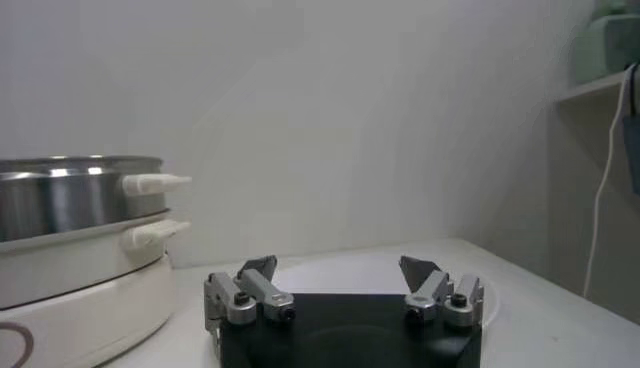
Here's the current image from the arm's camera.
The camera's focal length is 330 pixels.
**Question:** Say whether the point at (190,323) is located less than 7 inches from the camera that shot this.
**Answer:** No.

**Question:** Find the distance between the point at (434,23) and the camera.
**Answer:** ~27.6 inches.

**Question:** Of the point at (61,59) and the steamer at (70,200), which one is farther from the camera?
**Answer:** The point at (61,59).

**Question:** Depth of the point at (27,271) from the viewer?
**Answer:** ~11.8 inches.

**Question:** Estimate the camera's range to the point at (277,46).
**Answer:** ~27.3 inches.

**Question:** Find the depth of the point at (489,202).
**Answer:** ~29.2 inches.

